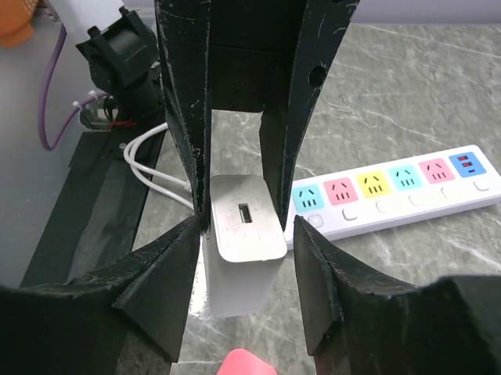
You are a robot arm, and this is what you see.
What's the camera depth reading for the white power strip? Depth: 36.9cm.
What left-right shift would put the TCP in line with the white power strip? Close to 16.5cm right.
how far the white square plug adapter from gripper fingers The white square plug adapter is 1.6cm away.
